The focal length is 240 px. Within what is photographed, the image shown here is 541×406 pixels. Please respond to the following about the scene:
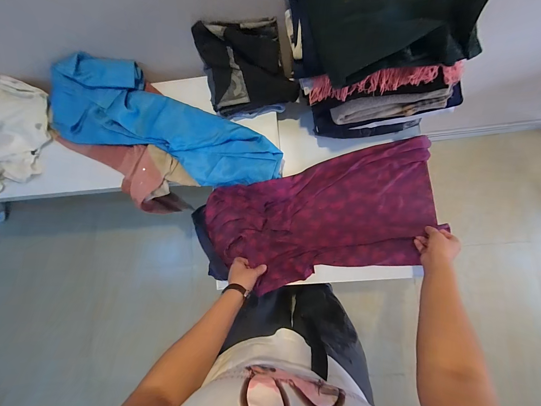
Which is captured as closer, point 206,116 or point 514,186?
point 206,116

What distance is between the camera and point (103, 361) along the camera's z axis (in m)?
1.568

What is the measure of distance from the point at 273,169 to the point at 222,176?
0.141 meters

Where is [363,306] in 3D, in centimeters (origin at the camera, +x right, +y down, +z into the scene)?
(49.3, 54.7, 129.2)

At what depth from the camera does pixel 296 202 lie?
676mm

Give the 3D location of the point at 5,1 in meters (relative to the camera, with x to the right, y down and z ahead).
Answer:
(-0.918, -0.697, 0.844)

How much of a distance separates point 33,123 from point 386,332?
1780 mm

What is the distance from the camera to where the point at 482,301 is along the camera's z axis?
4.422 feet

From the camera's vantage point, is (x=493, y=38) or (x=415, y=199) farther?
(x=493, y=38)

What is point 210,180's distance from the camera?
0.666 m

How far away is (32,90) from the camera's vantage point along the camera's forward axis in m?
0.733

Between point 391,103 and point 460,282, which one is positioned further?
point 460,282

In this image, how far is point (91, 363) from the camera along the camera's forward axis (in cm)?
155.3

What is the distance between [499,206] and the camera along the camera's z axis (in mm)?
1331

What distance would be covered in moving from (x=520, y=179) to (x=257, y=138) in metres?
1.527

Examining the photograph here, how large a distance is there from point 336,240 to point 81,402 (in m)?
1.837

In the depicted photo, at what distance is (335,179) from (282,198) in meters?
0.159

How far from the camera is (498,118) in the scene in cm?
145.0

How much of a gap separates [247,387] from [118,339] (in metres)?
1.801

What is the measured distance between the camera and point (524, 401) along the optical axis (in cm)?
122.0

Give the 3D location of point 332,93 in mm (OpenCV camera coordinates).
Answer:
(127, -224, 499)

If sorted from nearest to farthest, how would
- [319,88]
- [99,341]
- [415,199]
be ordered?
[319,88], [415,199], [99,341]

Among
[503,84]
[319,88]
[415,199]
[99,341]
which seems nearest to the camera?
[319,88]
